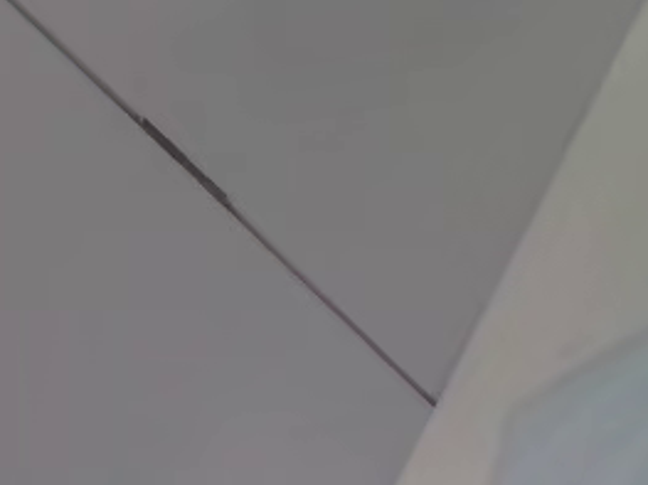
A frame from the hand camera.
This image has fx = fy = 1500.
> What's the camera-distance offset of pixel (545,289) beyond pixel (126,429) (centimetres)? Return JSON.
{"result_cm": 8.2}
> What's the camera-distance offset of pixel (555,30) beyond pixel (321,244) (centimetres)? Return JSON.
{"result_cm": 13.8}
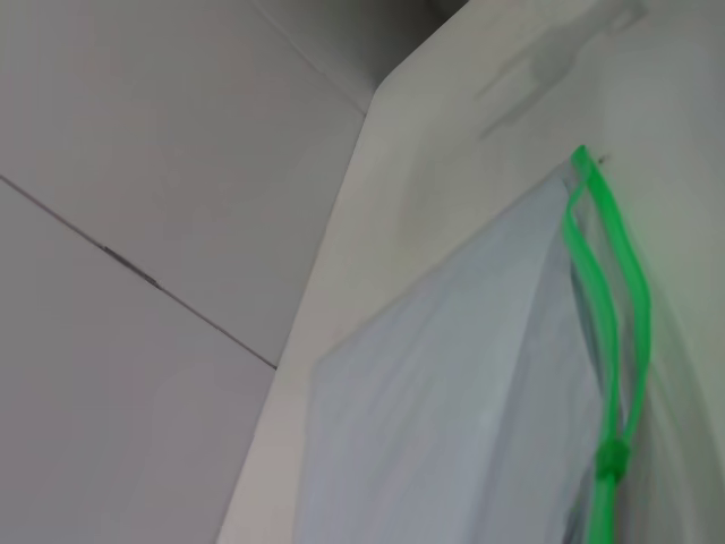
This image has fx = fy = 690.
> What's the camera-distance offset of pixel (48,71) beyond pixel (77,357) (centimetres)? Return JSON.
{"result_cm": 7.2}
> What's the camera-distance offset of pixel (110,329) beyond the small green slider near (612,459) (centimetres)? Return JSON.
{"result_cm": 23.6}
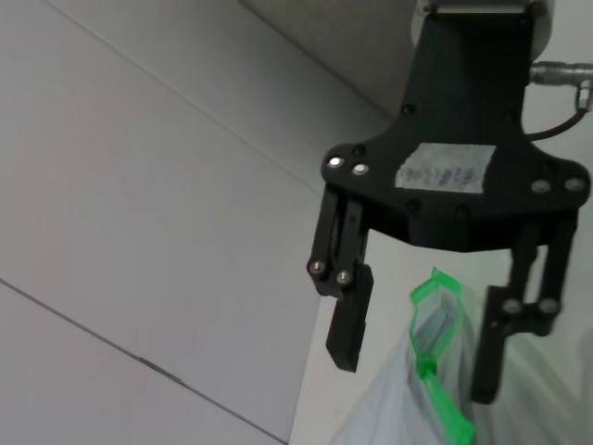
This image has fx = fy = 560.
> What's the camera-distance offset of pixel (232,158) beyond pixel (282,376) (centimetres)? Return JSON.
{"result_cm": 16.0}
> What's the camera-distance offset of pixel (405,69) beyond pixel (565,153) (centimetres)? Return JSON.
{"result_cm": 69.1}
